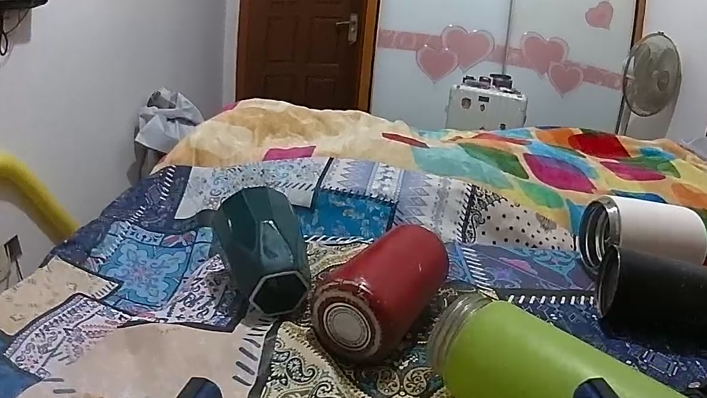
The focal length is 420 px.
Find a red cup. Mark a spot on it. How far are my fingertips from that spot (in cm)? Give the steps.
Where the fingertips would meet: at (396, 371), depth ≈ 13.1 cm
Red cup: at (380, 292), depth ≈ 23.7 cm
Forward = object depth - fingertip depth = 23.7 - 13.1 = 10.6 cm
Right of the fingertips ≈ -0.9 cm
Down from the fingertips ≈ -1.7 cm
Total distance = √(forward² + right² + down²) = √(10.6² + (-0.9)² + (-1.7)²) = 10.8 cm
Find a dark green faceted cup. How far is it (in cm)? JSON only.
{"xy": [260, 248], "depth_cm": 28.1}
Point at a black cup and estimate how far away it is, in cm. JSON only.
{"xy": [690, 296], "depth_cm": 27.3}
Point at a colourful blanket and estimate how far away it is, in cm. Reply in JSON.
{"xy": [533, 157], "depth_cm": 88.1}
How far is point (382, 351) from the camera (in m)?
0.244
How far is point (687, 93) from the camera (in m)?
1.552
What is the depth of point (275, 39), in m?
2.421
